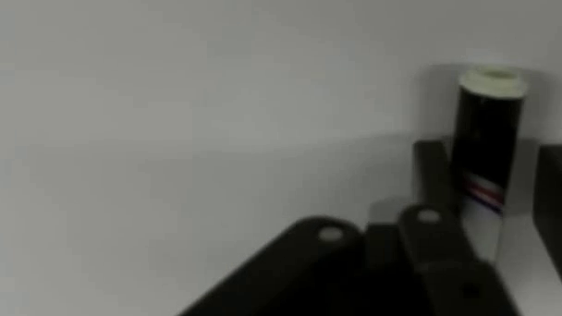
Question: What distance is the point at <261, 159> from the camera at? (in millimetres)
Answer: 184

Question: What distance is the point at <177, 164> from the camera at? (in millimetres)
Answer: 188

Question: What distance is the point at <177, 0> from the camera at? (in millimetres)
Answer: 171

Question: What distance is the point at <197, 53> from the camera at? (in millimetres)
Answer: 176

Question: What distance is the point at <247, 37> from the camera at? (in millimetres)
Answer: 172

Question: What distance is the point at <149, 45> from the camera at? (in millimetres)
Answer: 177

